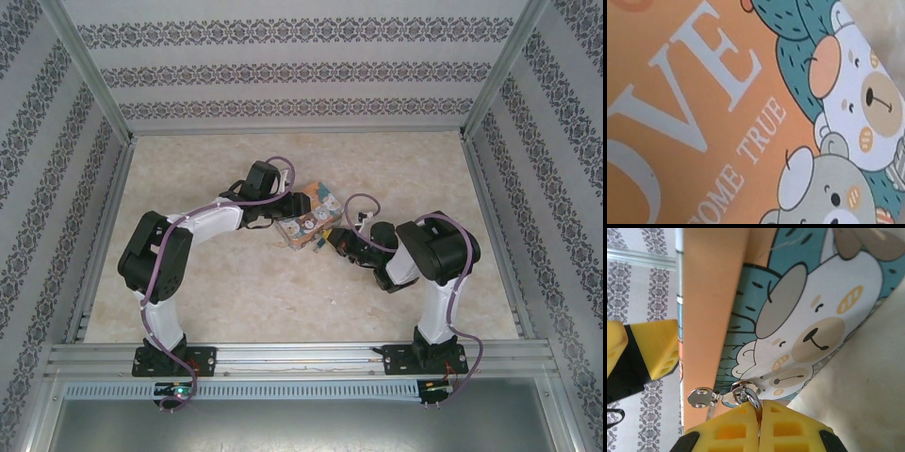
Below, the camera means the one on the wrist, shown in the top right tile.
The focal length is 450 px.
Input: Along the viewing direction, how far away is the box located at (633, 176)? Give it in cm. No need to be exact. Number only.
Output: 9
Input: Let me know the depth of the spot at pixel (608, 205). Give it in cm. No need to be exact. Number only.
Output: 9
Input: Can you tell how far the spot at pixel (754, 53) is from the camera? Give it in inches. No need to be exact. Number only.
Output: 5
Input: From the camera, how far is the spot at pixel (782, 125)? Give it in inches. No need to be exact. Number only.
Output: 5
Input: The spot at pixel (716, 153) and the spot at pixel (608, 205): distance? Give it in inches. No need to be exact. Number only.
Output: 1
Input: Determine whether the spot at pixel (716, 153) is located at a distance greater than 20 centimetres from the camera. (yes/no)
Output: No
